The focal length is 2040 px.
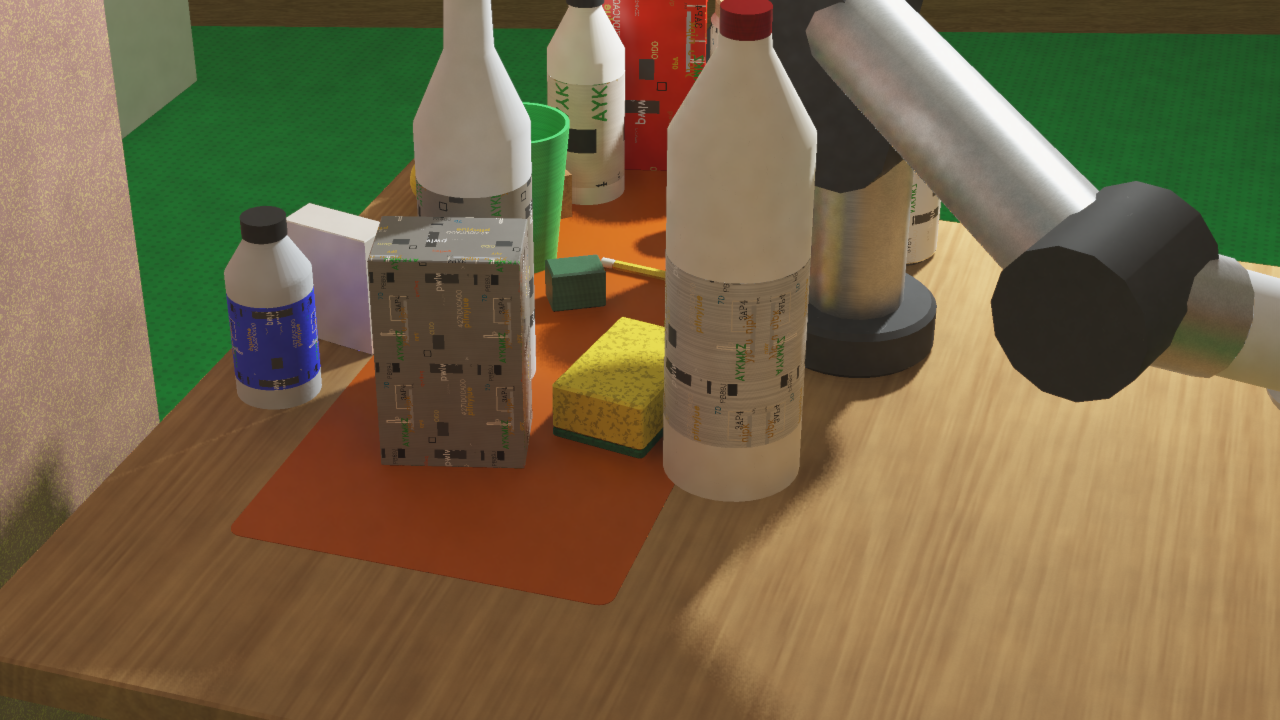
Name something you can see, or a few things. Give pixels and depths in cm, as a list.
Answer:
- box (451, 341): 126.4 cm

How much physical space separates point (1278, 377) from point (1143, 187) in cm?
12.8

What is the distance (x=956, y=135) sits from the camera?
116.6 centimetres

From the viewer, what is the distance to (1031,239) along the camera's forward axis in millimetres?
1094

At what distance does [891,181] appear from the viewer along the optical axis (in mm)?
1362

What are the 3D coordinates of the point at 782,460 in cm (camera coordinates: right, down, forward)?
(8.9, 6.3, 127.9)

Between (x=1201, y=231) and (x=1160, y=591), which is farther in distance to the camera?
(x=1160, y=591)

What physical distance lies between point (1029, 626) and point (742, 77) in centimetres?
35.5

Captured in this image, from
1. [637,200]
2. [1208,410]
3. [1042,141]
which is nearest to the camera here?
[1042,141]

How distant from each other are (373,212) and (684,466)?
46.2 cm

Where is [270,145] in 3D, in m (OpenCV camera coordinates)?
(-0.690, -0.401, 3.815)

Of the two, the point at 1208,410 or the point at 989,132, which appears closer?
the point at 989,132

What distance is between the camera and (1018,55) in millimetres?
4222

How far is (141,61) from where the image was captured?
12.635 ft

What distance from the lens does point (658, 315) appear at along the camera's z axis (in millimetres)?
1486

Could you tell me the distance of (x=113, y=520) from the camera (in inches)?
49.58

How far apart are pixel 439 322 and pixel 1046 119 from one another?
286.6 centimetres

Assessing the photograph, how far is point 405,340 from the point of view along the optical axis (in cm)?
126.5
